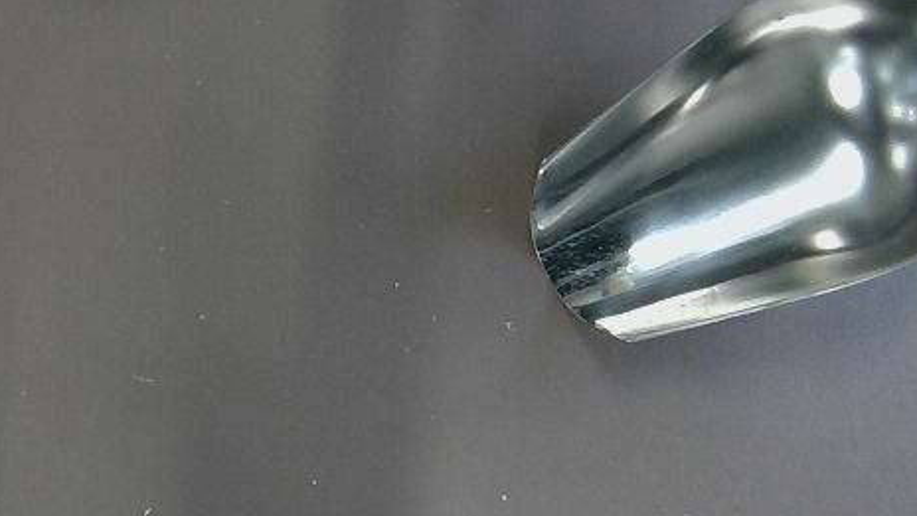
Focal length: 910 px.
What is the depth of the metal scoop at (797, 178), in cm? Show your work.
True size ≈ 9.7 cm
Edge pixels: (751, 4), (827, 291)
Size in the image = √((827 − 751)² + (291 − 4)²) = 297 px
Distance from the camera = focal length × true size / size in the image = 910 × 9.7 / 297 = 29.7 cm
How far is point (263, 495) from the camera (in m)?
0.340
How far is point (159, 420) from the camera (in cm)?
34.4
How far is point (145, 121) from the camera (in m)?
0.347
